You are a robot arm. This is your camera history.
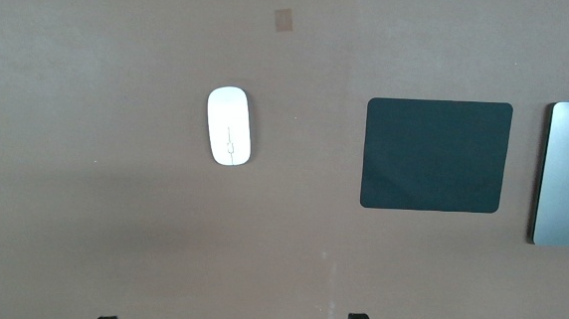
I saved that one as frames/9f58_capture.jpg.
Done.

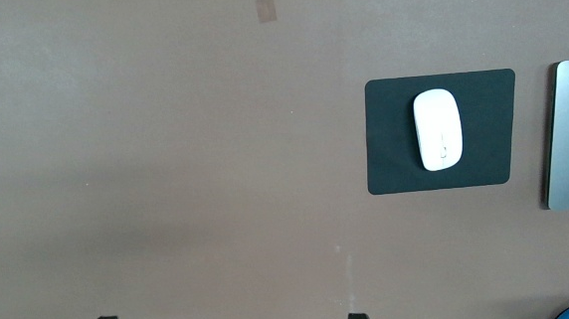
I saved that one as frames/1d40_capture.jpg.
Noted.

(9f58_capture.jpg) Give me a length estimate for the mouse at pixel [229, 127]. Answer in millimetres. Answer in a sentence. From one end to the other, the mouse at pixel [229, 127] is roughly 113 mm.
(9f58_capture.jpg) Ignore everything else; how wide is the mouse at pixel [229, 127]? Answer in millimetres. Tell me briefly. Measured across, the mouse at pixel [229, 127] comes to 60 mm.
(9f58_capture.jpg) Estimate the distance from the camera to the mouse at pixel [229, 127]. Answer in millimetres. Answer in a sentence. The mouse at pixel [229, 127] is at a depth of 557 mm.
